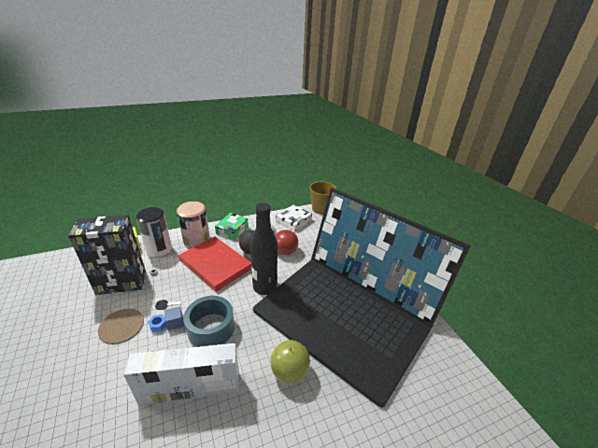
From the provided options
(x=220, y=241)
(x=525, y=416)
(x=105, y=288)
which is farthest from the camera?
(x=220, y=241)

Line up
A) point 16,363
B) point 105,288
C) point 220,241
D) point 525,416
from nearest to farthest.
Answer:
point 525,416 → point 16,363 → point 105,288 → point 220,241

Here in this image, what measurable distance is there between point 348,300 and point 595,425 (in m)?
1.435

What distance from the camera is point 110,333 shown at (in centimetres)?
68.8

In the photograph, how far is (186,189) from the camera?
109.95 inches

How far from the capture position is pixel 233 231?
0.941 meters

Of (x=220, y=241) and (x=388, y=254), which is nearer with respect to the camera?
(x=388, y=254)

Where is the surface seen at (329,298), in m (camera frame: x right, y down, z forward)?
(0.071, 0.173, 0.779)

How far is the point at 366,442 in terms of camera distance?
1.794ft

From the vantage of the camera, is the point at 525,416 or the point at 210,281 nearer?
the point at 525,416

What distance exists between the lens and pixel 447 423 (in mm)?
577

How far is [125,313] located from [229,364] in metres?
0.323

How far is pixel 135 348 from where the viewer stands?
0.667 meters

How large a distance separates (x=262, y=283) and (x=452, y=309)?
148.0 cm

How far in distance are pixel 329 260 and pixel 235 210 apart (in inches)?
71.72

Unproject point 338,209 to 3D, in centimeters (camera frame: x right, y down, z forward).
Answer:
(9.6, -3.5, 81.0)

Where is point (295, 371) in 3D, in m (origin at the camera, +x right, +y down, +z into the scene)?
(-0.006, 0.258, 0.587)

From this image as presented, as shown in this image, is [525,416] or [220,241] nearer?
[525,416]

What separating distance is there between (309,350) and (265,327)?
0.368 feet

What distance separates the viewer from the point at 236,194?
2.765m

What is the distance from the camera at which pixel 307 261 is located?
2.944ft

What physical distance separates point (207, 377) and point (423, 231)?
1.632ft

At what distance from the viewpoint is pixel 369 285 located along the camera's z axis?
79.6cm
